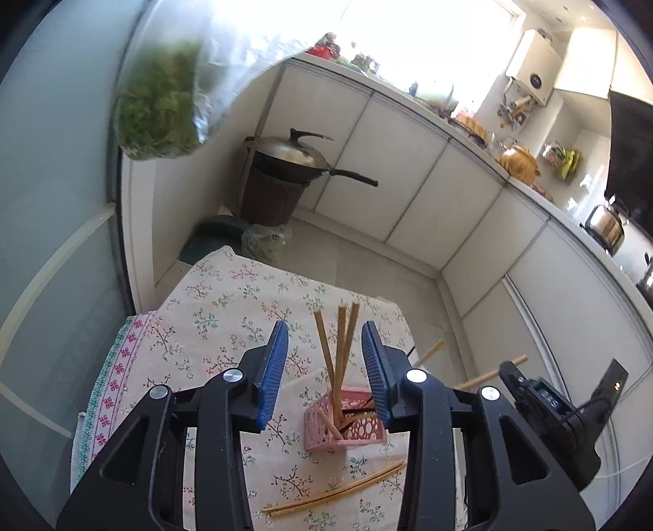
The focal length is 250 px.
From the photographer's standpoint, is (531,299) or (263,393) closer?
(263,393)

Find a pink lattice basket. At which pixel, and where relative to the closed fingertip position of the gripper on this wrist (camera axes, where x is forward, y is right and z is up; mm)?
(359, 433), offset (166, 47, -200)

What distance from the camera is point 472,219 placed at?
1160 mm

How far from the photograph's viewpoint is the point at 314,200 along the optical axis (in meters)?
1.199

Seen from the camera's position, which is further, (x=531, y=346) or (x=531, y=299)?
(x=531, y=299)

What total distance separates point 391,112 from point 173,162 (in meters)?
0.875

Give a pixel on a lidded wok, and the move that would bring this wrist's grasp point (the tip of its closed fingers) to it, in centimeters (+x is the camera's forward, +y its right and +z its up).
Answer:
[294, 157], offset (67.4, -10.9, 40.9)

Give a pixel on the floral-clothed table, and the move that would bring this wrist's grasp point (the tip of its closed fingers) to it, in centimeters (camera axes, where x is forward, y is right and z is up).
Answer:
[220,311], offset (27.4, -18.2, -4.1)

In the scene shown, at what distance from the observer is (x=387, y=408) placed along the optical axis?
69 mm

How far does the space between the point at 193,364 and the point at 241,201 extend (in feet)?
2.600

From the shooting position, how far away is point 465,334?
3.335 ft

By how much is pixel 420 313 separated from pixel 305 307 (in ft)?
2.740

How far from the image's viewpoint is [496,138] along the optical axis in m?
1.153

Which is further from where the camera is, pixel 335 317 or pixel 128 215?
pixel 335 317

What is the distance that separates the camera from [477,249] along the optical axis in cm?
113.0

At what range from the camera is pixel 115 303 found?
0.307m

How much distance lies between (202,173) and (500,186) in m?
1.348

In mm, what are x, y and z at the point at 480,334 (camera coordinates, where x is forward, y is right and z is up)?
(923, 672, -294)

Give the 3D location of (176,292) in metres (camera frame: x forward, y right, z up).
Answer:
(0.400, -0.272, -0.046)

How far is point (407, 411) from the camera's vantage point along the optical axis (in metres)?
0.065
